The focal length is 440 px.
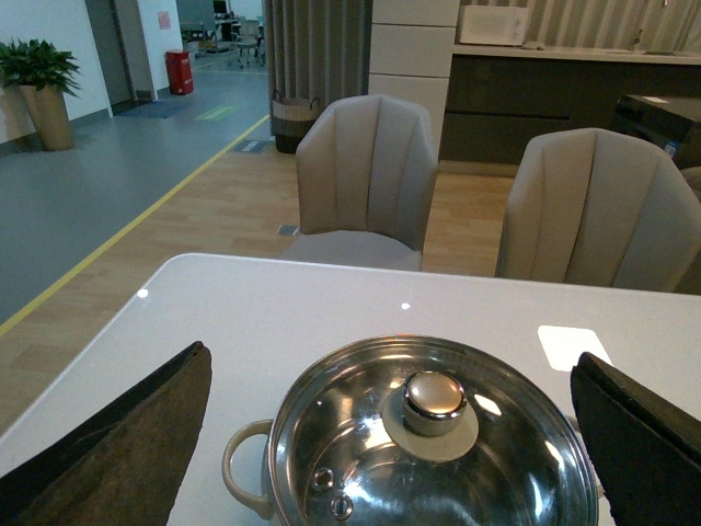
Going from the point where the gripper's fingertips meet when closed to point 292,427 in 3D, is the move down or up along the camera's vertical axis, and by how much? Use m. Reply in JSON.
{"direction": "down", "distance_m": 0.104}

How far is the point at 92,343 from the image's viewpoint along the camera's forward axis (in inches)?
24.85

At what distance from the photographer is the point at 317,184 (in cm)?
152.1

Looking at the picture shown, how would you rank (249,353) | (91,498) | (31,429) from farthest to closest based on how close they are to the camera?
(249,353), (31,429), (91,498)

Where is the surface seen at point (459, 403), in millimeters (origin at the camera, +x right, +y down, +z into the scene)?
(76, 92, 300)

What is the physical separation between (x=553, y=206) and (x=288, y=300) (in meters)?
0.804

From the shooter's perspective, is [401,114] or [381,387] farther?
[401,114]

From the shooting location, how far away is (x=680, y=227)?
1.022 meters

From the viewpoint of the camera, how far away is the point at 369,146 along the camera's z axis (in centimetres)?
151.4

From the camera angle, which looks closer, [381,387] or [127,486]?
[127,486]

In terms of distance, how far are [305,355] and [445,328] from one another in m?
0.223

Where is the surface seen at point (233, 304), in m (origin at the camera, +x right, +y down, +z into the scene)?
(-0.192, 0.057, 0.725)

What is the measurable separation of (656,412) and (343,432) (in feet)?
1.187

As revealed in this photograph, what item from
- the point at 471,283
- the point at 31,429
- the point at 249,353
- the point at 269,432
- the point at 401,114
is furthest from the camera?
the point at 401,114

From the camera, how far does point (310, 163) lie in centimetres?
147.9

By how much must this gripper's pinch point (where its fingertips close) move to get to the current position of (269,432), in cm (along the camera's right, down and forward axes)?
(-7.5, 11.5, 26.3)

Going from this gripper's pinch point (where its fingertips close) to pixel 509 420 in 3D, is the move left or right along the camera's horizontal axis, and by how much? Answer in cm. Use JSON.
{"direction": "right", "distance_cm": 13.1}

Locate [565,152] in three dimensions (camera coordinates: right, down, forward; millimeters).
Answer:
(567, -306, 1140)

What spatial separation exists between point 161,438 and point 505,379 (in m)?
0.366

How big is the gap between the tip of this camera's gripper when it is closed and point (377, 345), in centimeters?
32.2

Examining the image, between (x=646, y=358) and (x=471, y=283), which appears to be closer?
(x=646, y=358)

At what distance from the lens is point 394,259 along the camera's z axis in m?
1.457

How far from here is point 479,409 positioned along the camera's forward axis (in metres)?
0.396

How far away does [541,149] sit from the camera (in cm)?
113.7

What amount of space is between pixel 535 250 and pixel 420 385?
3.304 feet

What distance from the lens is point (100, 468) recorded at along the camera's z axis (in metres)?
0.063

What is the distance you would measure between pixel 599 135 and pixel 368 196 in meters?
0.742
